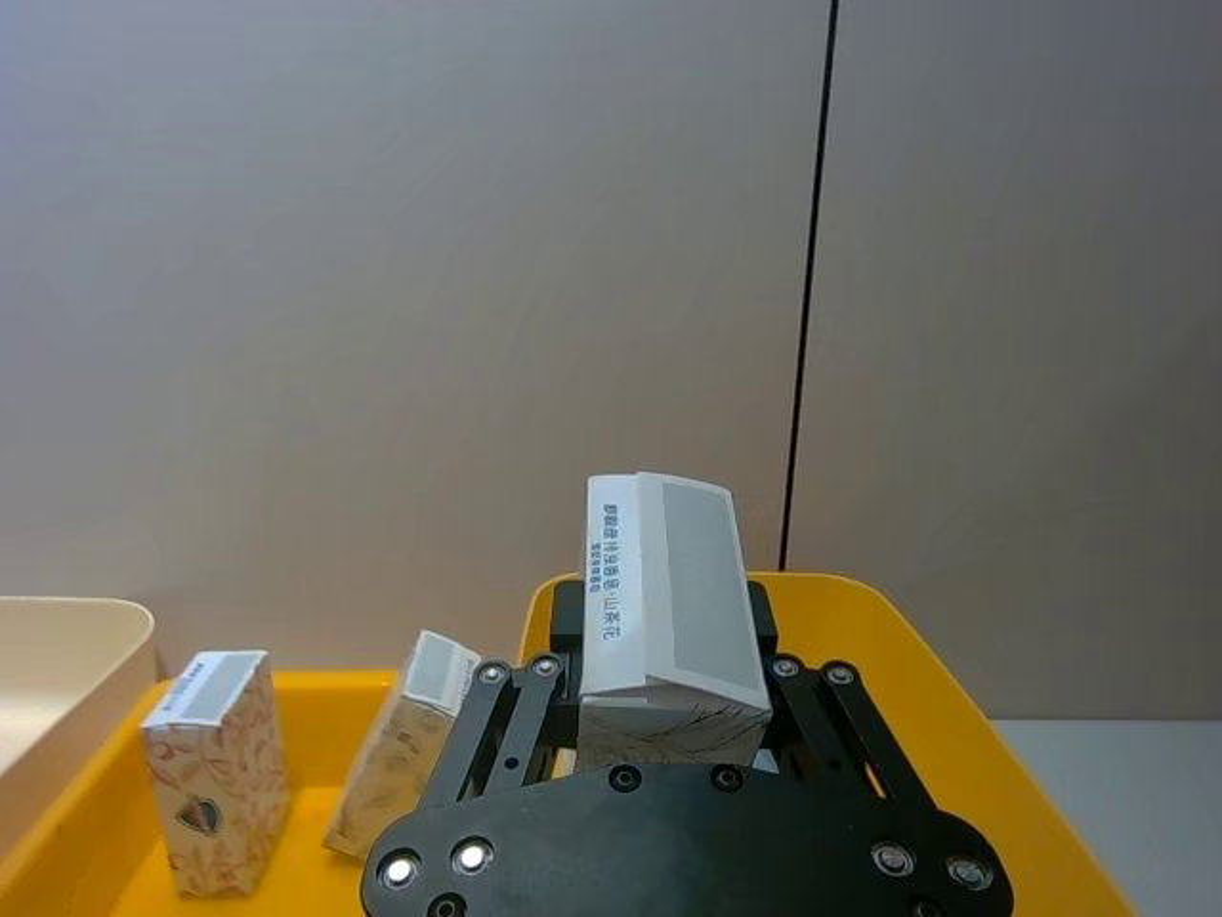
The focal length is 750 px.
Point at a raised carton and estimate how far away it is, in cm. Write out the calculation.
Pixel: (667, 608)
Opposite edges: (585, 619), (753, 619)
Size in the image = 753 - 585 = 168 px
True size ≈ 3.3 cm
Distance from the camera = focal length · true size / size in the image = 750 · 3.3 / 168 = 14.7 cm
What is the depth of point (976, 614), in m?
0.488
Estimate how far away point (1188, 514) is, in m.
0.467
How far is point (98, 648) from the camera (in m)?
0.473
